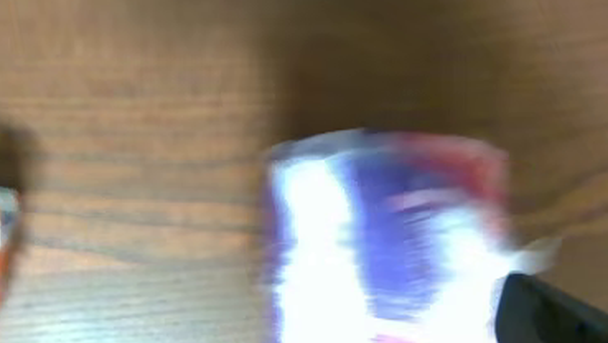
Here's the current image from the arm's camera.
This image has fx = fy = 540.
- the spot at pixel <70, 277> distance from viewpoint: 266 millimetres
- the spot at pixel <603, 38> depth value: 344 millimetres
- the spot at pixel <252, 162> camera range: 290 millimetres
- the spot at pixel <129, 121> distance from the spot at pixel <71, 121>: 30 millimetres
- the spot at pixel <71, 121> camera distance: 263 millimetres
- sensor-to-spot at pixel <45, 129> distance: 260 millimetres
